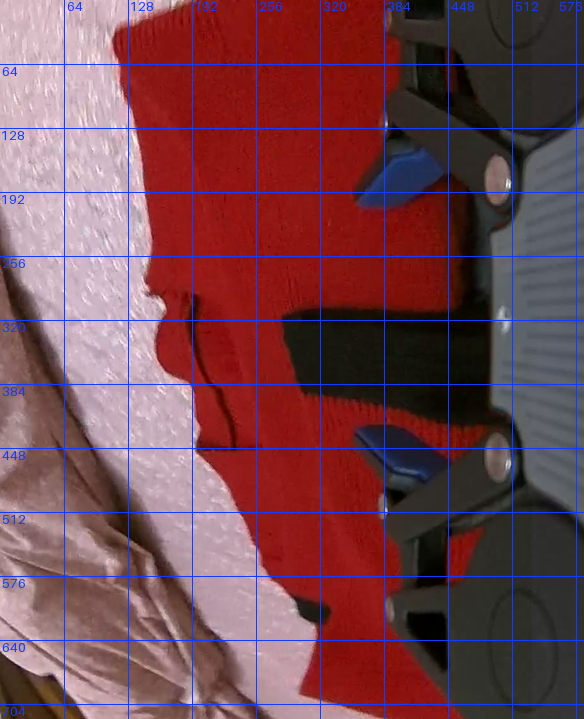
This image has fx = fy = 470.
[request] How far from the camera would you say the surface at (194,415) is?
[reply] 0.358 m.
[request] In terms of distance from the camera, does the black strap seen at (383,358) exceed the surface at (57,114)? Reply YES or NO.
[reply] NO.
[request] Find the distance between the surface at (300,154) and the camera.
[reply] 0.178 m.
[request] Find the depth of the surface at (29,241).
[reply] 0.399 m.
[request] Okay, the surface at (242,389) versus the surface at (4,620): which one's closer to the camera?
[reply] The surface at (242,389).
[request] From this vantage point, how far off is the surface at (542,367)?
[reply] 0.051 m.
